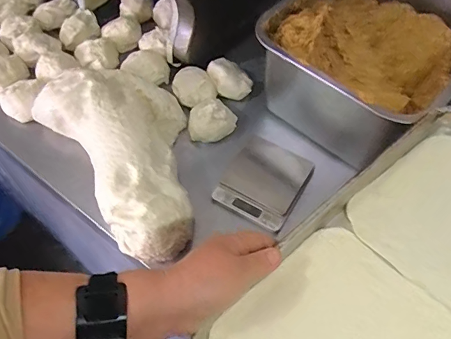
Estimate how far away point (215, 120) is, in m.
0.630
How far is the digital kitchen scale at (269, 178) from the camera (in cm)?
59.8
